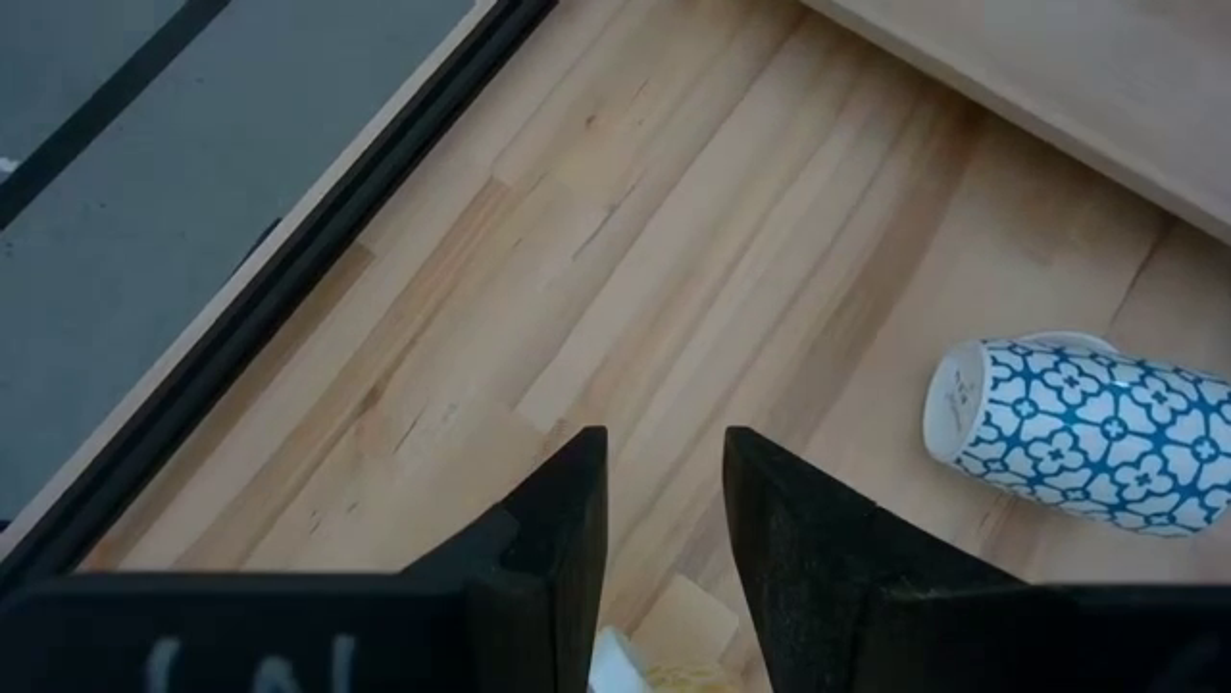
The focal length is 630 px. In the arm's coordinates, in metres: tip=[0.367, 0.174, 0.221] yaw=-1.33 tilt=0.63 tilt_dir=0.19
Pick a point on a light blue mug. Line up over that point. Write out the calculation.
Light blue mug: pixel (1087, 426)
Where the gripper would land: (626, 510)
Error right in the picture ~ 0.199 m
Error up in the picture ~ 0.032 m
Picture right, in the arm's axes = (cos(yaw), sin(yaw)) = (cos(-1.33), sin(-1.33)) = (0.238, -0.971)
Picture up, in the arm's axes = (-sin(yaw), cos(yaw)) = (0.971, 0.238)
Move = error right * picture right + error up * picture up = 0.199 * (0.238, -0.971) + 0.032 * (0.971, 0.238) = (0.078, -0.186) m
New position = tip + move = (0.367, 0.174) + (0.078, -0.186) = (0.445, -0.012) m
Length of the move = sqrt(0.078**2 + (-0.186)**2) = 0.202 m
Already lined up (within 0.02 m)? 0.202 >= 0.02, so no
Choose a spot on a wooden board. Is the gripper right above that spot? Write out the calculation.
Wooden board: pixel (1101, 70)
Where the gripper would land: (626, 510)
Error right in the picture ~ 0.265 m
Error up in the picture ~ 0.235 m
Picture right, in the arm's axes = (cos(yaw), sin(yaw)) = (cos(-1.33), sin(-1.33)) = (0.238, -0.971)
Picture up, in the arm's axes = (-sin(yaw), cos(yaw)) = (0.971, 0.238)
Move = error right * picture right + error up * picture up = 0.265 * (0.238, -0.971) + 0.235 * (0.971, 0.238) = (0.291, -0.201) m
New position = tip + move = (0.367, 0.174) + (0.291, -0.201) = (0.658, -0.027) m
Length of the move = sqrt(0.291**2 + (-0.201)**2) = 0.354 m
Lined up (within 0.02 m)? 0.354 >= 0.02, so no
